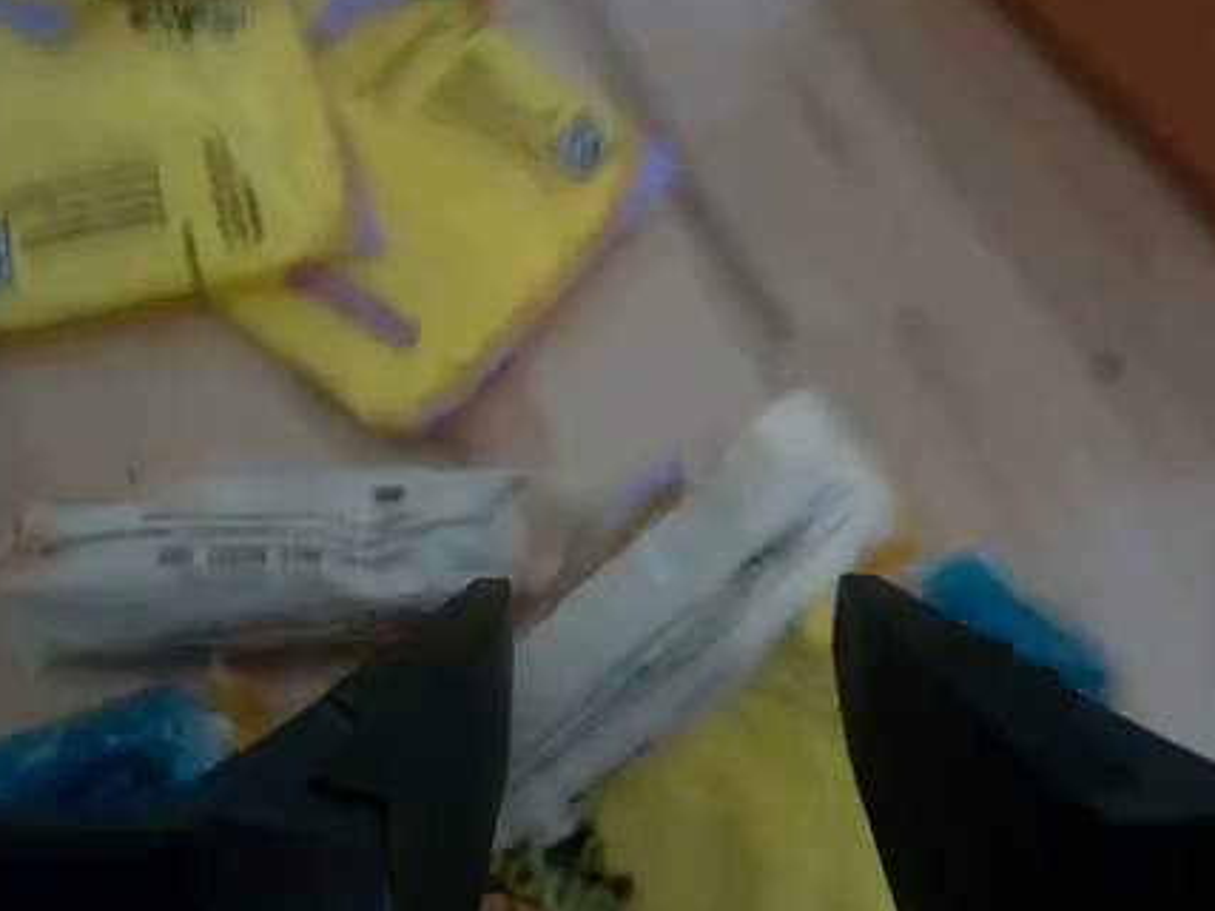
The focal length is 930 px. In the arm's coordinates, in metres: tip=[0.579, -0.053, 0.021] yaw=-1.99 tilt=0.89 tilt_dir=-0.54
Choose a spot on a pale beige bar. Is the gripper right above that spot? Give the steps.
Pale beige bar: at (687, 616)
Spot straight below the gripper: (636, 640)
Gap right in the image ≈ 0.006 m
Gap up in the image ≈ 0.003 m
Image right, in the arm's axes = (cos(yaw), sin(yaw)) = (cos(-1.99), sin(-1.99)) = (-0.407, -0.913)
Image up, in the arm's axes = (-sin(yaw), cos(yaw)) = (0.913, -0.407)
Move = gap right × image right + gap up × image up = 0.006 × (-0.407, -0.913) + 0.003 × (0.913, -0.407) = (0.000, -0.007) m
Goal = tip + move = (0.579, -0.053) + (0.000, -0.007) = (0.579, -0.060) m
Length of the move = √(0.000² + (-0.007)²) = 0.007 m
Lined up (within 0.02 m)? 0.007 < 0.02, so yes
